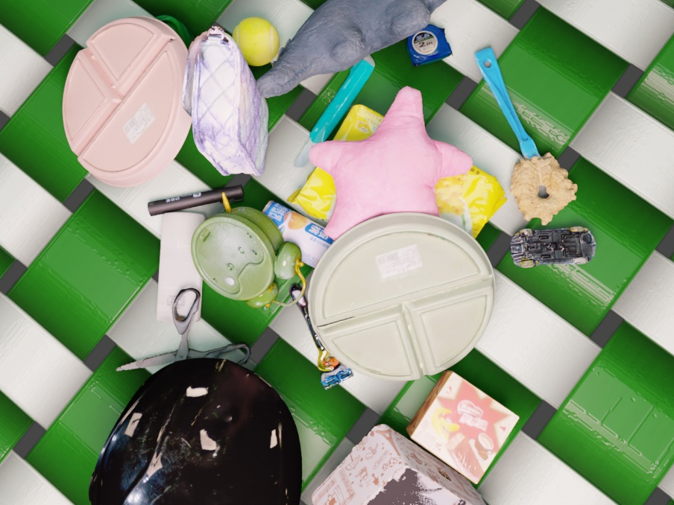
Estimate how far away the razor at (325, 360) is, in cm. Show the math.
Opposite edges: (289, 287), (345, 380)
True span across the view ≈ 14.1 cm
Span in pixels = √((345 − 289)² + (380 − 287)²) = 109 px
Focal length ≈ 680 px
Distance = focal length × true span / span in pixels = 680 × 14.1 / 109 = 88.0 cm
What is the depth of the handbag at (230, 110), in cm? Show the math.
Opposite edges: (211, 27), (256, 176)
True span across the view ≈ 19.6 cm
Span in pixels = √((256 − 211)² + (176 − 27)²) = 156 px
Distance = focal length × true span / span in pixels = 680 × 19.6 / 156 = 85.4 cm
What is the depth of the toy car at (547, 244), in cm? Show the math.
Opposite edges: (510, 249), (596, 245)
True span across the view ≈ 11.0 cm
Span in pixels = √((596 − 510)² + (249 − 245)²) = 86 px
Distance = focal length × true span / span in pixels = 680 × 11.0 / 86 = 87.0 cm
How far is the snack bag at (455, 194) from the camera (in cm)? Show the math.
Opposite edges: (334, 136), (488, 222)
True span across the view ≈ 22.9 cm
Span in pixels = √((488 − 334)² + (222 − 136)²) = 176 px
Distance = focal length × true span / span in pixels = 680 × 22.9 / 176 = 88.5 cm
